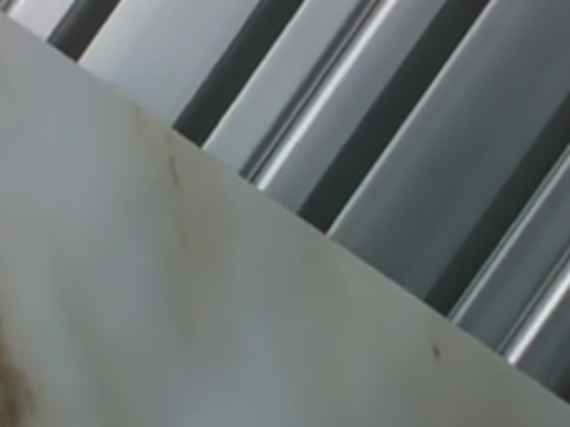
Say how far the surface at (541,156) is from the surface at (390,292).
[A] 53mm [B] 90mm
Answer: A
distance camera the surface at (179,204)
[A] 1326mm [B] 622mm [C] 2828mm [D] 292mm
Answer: D
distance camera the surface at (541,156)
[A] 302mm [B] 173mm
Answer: A
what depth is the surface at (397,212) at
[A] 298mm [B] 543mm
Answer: A
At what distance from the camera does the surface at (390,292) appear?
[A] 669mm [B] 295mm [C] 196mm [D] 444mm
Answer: B
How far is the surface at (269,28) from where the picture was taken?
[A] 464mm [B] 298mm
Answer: B
